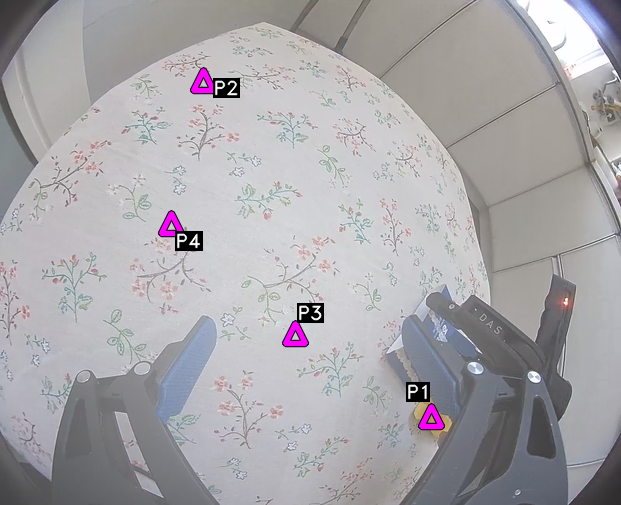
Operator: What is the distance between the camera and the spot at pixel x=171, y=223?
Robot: The photo places the spot at pixel x=171, y=223 at a depth of 13.9 cm.
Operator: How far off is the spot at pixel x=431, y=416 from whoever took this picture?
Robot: The spot at pixel x=431, y=416 appears at a camera distance of 18.9 cm.
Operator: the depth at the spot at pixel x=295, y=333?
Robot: The spot at pixel x=295, y=333 has a depth from the camera of 16.3 cm.
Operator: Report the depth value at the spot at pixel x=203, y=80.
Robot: The depth of the spot at pixel x=203, y=80 is 17.0 cm.
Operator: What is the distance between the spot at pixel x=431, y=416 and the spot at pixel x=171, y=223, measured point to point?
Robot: The actual distance between the spot at pixel x=431, y=416 and the spot at pixel x=171, y=223 is close to 30.1 cm.
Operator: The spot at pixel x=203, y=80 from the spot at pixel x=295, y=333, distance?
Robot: The direct distance between the spot at pixel x=203, y=80 and the spot at pixel x=295, y=333 works out to 24.4 cm.
